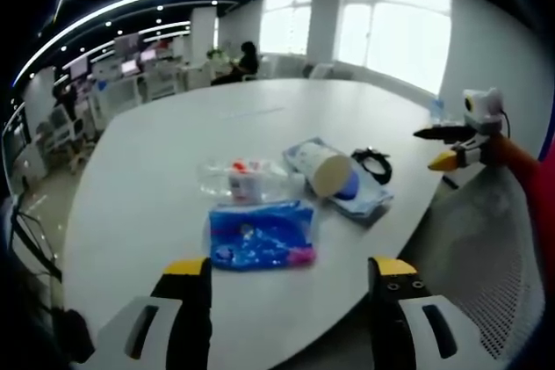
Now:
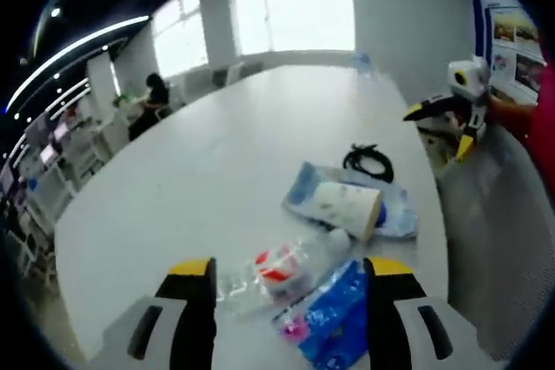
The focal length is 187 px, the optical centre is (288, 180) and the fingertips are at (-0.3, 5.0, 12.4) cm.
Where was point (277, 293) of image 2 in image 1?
[232, 182]
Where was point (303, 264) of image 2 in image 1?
[262, 174]
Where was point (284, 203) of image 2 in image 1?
[284, 152]
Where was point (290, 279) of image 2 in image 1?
[246, 175]
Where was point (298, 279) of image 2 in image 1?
[251, 179]
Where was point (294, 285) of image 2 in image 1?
[247, 182]
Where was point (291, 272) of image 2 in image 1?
[250, 171]
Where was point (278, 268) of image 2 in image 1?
[244, 163]
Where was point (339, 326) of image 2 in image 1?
[247, 223]
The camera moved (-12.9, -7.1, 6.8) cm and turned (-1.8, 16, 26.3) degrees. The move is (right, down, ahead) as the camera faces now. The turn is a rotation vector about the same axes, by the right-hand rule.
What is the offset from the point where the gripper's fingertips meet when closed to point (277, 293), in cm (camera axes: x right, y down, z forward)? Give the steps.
In image 1: (232, 182)
Lens distortion: large, but it has little effect on this depth
With the camera's turn undone = (232, 182) rotated by (1.8, -16, -26.3) degrees = (177, 217)
Shift in x = 177 − 277 = -100 px
Pixels from centre = 177 − 288 = -111 px
Depth = (focal length × move right − pixels from centre × move ahead) ÷ shift = (187 × (-12.9) − (-111) × 6.8) ÷ (-100) = (-2412.3 − (-754.8)) ÷ (-100) = -1657.5 ÷ (-100) = 16.6 cm
Right of the camera ≈ -1.2 cm
Down from the camera ≈ 11.6 cm
Offset = (right, down, depth) − fingertips = (-1.2, 11.6, 16.6) − (-0.3, 5.0, 12.4) = (-0.9, 6.6, 4.2) cm
Between the fingers? no
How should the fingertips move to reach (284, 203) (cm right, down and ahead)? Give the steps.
In image 1: (284, 152)
Lens distortion: small
With the camera's turn undone = (284, 152) rotated by (1.8, -16, -26.3) degrees = (217, 162)
Shift in x = 217 − 284 = -67 px
Pixels from centre = 217 − 288 = -71 px
Depth = (focal length × move right − pixels from centre × move ahead) ÷ shift = (187 × (-12.9) − (-71) × 6.8) ÷ (-67) = (-2412.3 − (-482.8)) ÷ (-67) = -1929.5 ÷ (-67) = 28.8 cm
Right of the camera = (x − centre x) × depth ÷ focal length = (284 − 288) × 28.8 ÷ 187 = -0.6 cm
Down from the camera = (y − centre y) × depth ÷ focal length = (203 − 180) × 28.8 ÷ 187 = 3.5 cm
Offset = (right, down, depth) − fingertips = (-0.6, 3.5, 28.8) − (-0.3, 5.0, 12.4) = (-0.3, -1.5, 16.4) cm
Between the fingers? no
